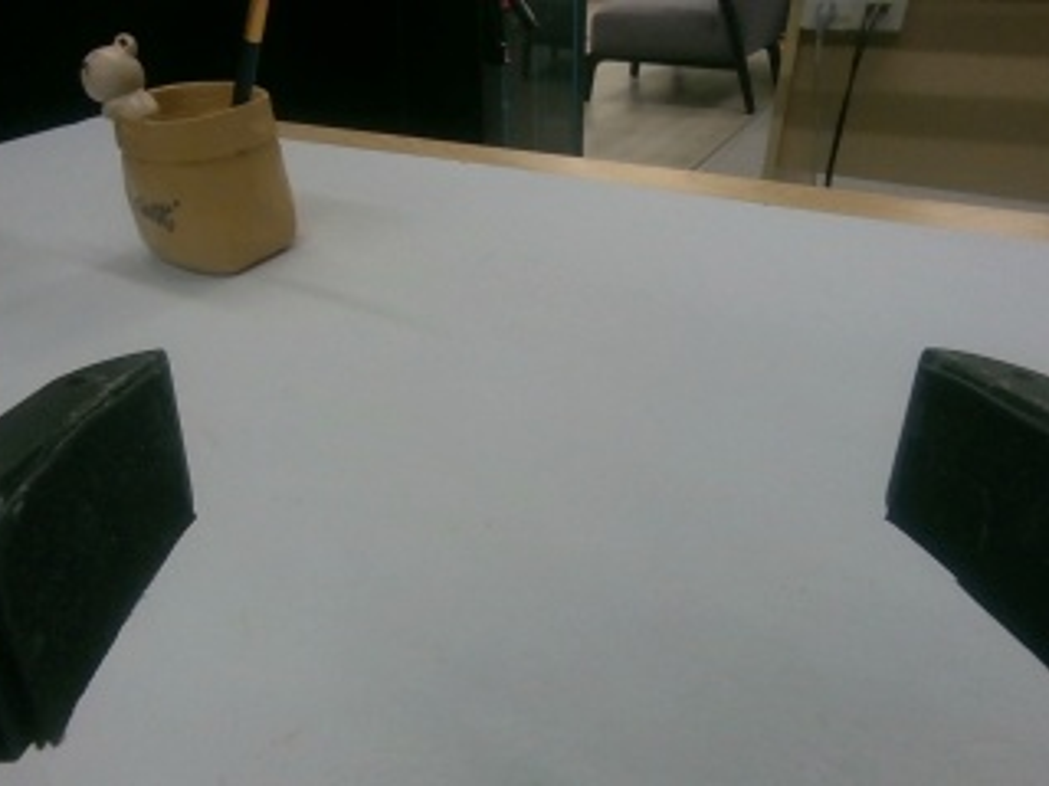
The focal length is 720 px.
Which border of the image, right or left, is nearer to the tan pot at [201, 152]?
left
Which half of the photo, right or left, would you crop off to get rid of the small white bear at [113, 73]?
left
